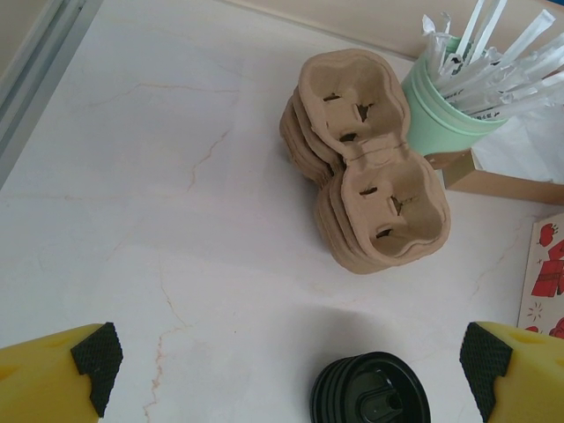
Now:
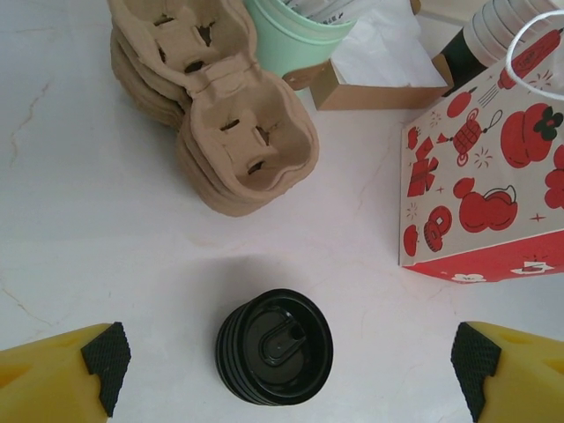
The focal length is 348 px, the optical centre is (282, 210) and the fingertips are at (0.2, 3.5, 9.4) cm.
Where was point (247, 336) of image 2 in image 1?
[347, 389]
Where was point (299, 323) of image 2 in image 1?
[398, 393]
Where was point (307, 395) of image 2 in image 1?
out of view
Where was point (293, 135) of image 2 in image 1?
[427, 211]
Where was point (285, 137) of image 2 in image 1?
[418, 211]
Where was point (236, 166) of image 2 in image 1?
[369, 229]
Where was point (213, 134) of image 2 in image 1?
[357, 197]
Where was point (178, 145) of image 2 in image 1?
[320, 200]
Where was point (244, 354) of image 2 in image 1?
[344, 406]
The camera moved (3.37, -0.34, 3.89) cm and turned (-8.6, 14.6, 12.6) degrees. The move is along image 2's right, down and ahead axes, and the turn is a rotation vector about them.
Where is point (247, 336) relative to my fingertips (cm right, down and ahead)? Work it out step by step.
Same point in image 1: (347, 389)
Lens distortion: small
Corrected for the turn = (347, 389) rotated by (8.6, -14.6, -12.6) degrees = (286, 317)
Disparity in x = 286 − 247 = 39 px
Pixels from centre = 286 − 282 = 4 px
Depth = (focal length × move right − pixels from centre × move ahead) ÷ disparity = (348 × 3.37 − 4 × 3.89) ÷ 39 = (1172.76 − 15.56) ÷ 39 = 1157.2 ÷ 39 = 29.7 cm
Right of the camera = (x − centre x) × depth ÷ focal length = (247 − 282) × 29.7 ÷ 348 = -3.0 cm
Down from the camera = (y − centre y) × depth ÷ focal length = (336 − 210) × 29.7 ÷ 348 = 10.8 cm
Offset = (right, down, depth) − fingertips = (-3.0, 10.8, 29.7) − (0.2, 3.5, 9.4) = (-3.2, 7.3, 20.3) cm
Between the fingers? no
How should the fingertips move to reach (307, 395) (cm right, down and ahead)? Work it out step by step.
Same point in image 1: out of view, so can't triangulate
Depth by eye ≈ 27.3 cm
Right of the camera = (x − centre x) × depth ÷ focal length = (307 − 282) × 27.3 ÷ 348 = 2.0 cm
Down from the camera = (y − centre y) × depth ÷ focal length = (395 − 210) × 27.3 ÷ 348 = 14.5 cm
Offset = (right, down, depth) − fingertips = (2.0, 14.5, 27.3) − (0.2, 3.5, 9.4) = (1.8, 11.0, 17.9) cm
Between the fingers? no
